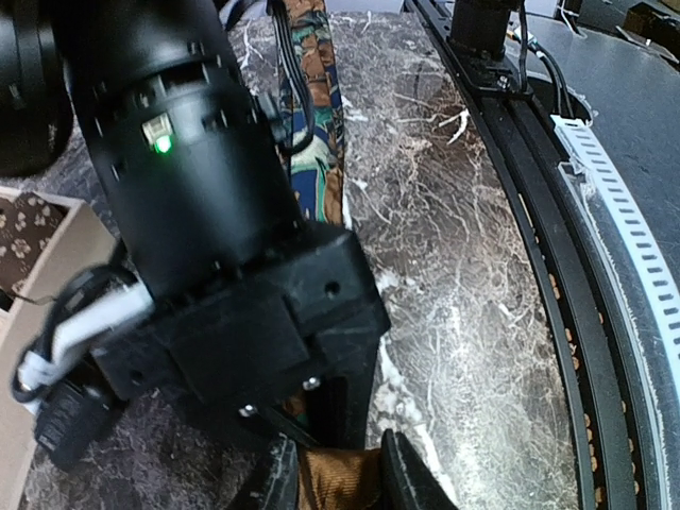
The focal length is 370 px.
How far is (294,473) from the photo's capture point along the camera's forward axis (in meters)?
0.079

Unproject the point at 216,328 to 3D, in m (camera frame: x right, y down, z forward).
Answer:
(-0.022, 0.014, 0.068)

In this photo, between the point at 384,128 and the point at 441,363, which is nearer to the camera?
the point at 441,363

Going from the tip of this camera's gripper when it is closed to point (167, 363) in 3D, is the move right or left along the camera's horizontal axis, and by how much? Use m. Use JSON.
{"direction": "left", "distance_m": 0.036}

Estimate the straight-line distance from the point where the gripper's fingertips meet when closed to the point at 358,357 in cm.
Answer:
2.8

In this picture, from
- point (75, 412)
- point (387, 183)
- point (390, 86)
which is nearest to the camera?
point (75, 412)

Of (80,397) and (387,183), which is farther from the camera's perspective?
(387,183)

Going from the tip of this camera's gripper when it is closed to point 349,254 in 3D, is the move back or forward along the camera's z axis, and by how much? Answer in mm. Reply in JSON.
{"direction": "back", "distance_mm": 20}

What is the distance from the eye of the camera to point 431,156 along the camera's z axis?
0.255 m

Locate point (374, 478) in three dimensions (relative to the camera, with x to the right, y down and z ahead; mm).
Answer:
(12, 62, 89)

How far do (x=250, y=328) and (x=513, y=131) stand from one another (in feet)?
0.966

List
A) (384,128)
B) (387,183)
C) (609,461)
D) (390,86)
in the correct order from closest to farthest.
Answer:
(609,461) < (387,183) < (384,128) < (390,86)

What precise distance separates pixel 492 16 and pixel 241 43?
292 mm

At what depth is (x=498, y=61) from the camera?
32.6 cm

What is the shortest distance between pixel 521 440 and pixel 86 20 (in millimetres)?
233

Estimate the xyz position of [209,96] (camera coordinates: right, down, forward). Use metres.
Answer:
(-0.030, -0.040, 0.081)

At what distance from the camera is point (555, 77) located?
315mm

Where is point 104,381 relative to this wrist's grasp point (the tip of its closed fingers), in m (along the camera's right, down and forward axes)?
(-0.081, -0.011, 0.012)

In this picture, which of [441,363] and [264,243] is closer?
[264,243]

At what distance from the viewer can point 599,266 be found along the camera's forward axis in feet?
0.649

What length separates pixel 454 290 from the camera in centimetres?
19.5

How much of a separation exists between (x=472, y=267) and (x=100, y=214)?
26.3cm

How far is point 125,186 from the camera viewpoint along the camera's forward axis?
0.079 metres

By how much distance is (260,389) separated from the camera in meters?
0.078

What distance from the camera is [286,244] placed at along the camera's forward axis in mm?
82

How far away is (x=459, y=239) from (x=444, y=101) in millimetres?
156

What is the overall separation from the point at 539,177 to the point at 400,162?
0.359 feet
